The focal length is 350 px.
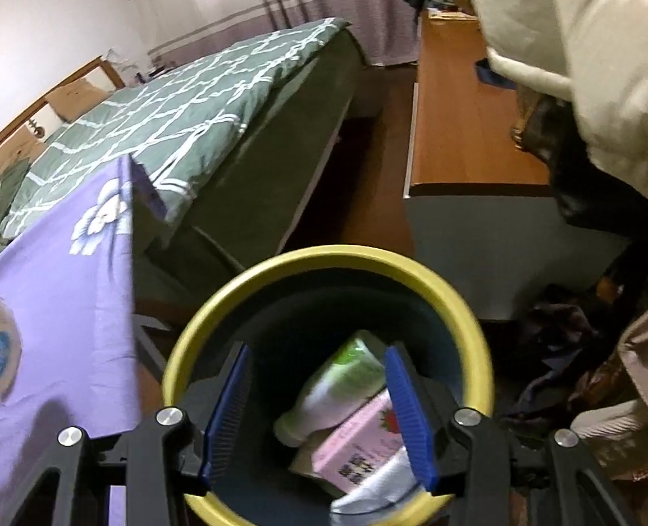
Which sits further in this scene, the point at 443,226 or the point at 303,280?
the point at 443,226

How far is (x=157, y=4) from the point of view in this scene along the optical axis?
7.471 feet

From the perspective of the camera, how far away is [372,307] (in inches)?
11.58

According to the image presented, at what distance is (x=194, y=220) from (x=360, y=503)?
0.629m

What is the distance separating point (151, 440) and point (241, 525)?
151mm

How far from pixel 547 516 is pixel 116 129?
6.591 feet

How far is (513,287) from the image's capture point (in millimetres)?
607

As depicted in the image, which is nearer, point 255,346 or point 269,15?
point 255,346

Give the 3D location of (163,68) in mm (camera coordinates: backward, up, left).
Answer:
(-2759, 1934, 1583)

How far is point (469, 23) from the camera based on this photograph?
1113 mm

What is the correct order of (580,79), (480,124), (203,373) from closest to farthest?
(580,79) < (203,373) < (480,124)

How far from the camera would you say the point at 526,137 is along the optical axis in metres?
0.462

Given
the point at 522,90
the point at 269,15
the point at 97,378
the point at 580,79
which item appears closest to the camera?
the point at 580,79

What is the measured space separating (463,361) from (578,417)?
1.108ft

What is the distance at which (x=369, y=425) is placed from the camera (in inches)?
11.36

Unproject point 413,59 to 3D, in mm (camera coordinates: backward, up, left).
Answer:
(-2287, 1585, -702)

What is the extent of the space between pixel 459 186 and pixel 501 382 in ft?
1.560

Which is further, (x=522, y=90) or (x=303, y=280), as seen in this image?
(x=522, y=90)

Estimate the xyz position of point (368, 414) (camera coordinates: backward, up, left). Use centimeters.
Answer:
(-29.2, -13.8, -4.1)

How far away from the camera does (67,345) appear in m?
0.232

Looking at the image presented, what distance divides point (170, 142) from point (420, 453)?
106.6 cm

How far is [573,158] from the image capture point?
247mm

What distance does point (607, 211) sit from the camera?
246 mm
